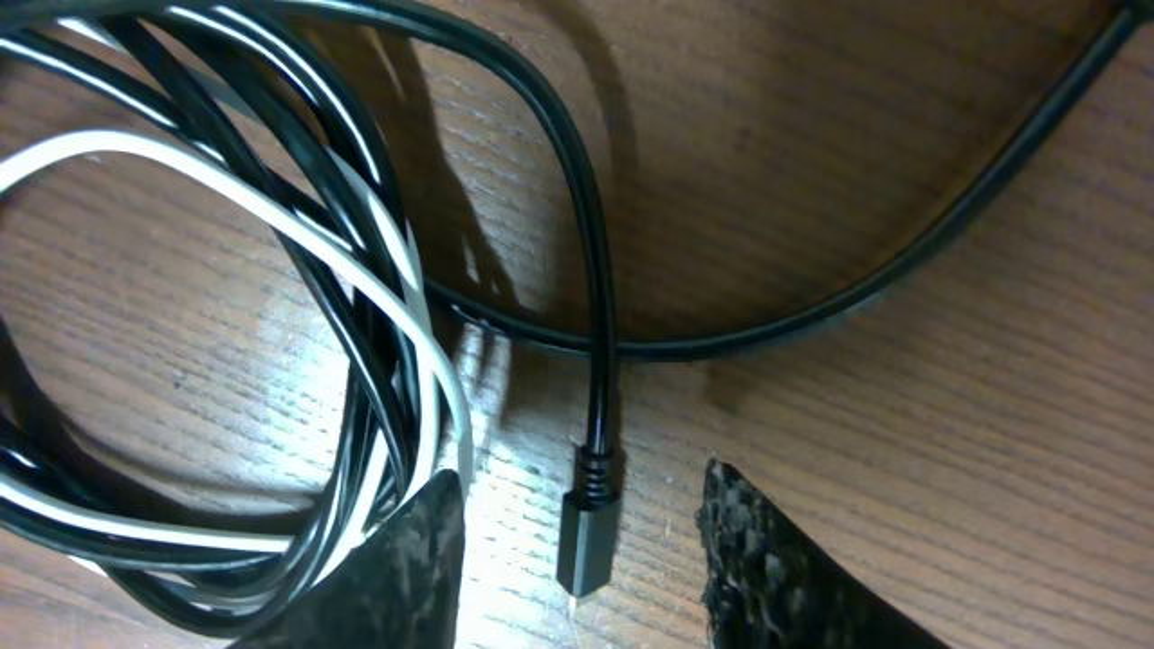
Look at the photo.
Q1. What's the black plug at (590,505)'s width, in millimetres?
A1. 11 millimetres, roughly.

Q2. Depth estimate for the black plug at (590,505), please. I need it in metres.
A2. It's 0.107 metres away.

